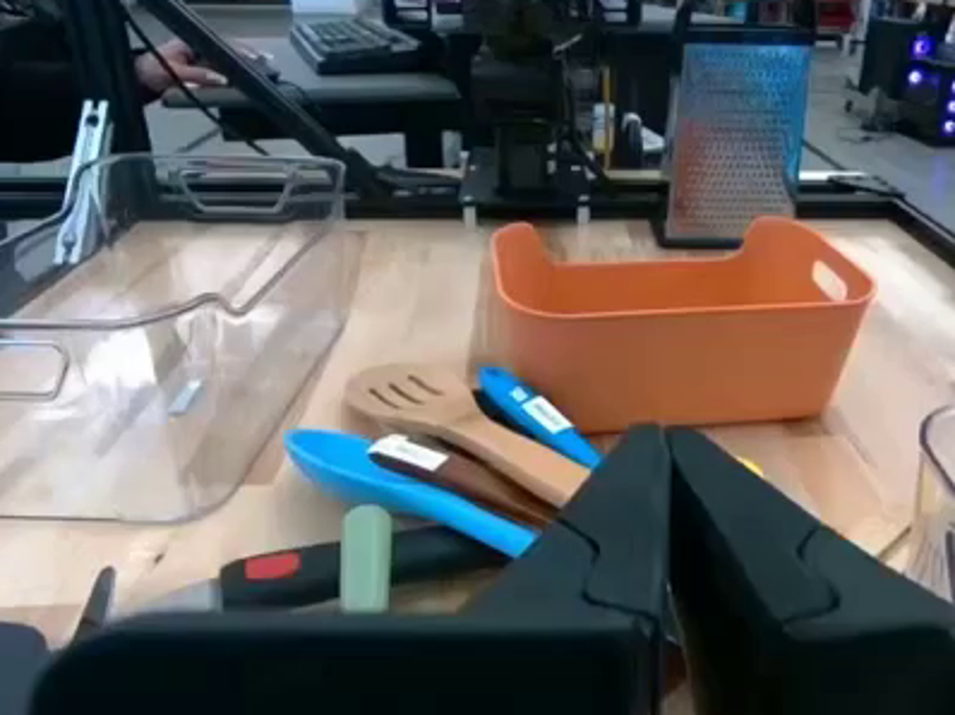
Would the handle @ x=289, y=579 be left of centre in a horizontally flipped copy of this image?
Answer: no
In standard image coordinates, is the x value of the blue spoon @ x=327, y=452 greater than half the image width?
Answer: no
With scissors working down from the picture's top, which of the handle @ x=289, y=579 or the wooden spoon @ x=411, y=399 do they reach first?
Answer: the wooden spoon
